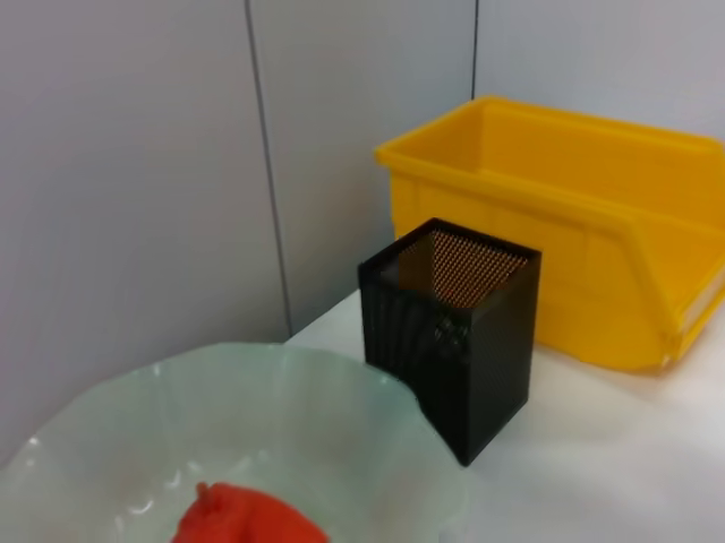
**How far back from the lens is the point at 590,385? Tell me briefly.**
Measured from the camera, the point at 590,385 is 17.1 in away.

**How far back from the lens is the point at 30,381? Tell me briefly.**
Measured from the camera, the point at 30,381 is 14.3 in away.

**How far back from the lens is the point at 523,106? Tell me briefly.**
Measured from the camera, the point at 523,106 is 21.1 in away.

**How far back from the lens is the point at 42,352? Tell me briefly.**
Measured from the camera, the point at 42,352 is 14.4 in away.

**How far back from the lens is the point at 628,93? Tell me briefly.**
Measured from the camera, the point at 628,93 is 28.8 in away.

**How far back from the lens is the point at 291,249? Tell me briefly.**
Measured from the camera, the point at 291,249 is 20.7 in away.

